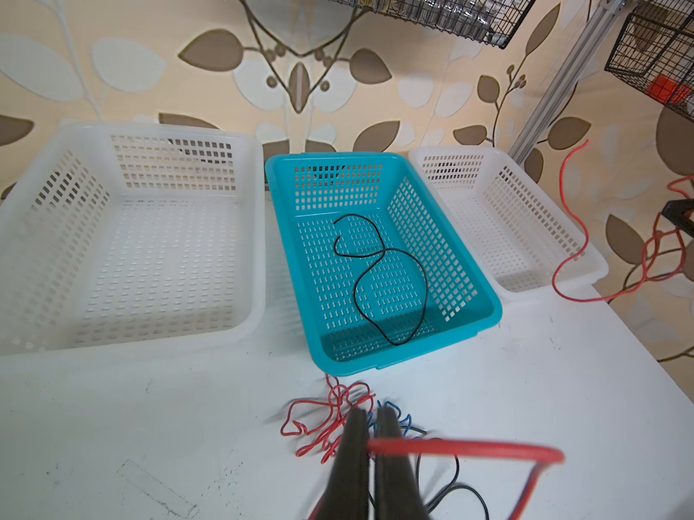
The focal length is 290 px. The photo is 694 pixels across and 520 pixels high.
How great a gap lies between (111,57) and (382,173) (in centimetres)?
41.5

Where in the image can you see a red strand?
[461,448]

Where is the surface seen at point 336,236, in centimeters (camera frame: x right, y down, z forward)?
(-1.6, -4.0, 53.8)

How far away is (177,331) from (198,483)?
167 mm

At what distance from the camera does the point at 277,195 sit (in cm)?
42.6

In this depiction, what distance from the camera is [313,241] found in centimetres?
52.5

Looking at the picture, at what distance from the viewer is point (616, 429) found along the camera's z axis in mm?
401

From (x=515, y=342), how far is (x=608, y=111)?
51.8 centimetres

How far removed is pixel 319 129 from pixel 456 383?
0.481m

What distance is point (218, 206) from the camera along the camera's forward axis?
20.96 inches

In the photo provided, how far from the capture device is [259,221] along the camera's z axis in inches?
15.49

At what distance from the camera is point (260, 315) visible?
318 millimetres

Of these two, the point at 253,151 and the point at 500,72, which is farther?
the point at 500,72

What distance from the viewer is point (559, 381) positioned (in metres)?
0.433

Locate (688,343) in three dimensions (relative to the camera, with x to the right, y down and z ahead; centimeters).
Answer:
(64.3, 14.8, 48.9)

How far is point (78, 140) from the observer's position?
44.4 cm

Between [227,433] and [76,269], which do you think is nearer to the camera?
[227,433]

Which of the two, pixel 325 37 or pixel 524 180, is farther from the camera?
pixel 524 180
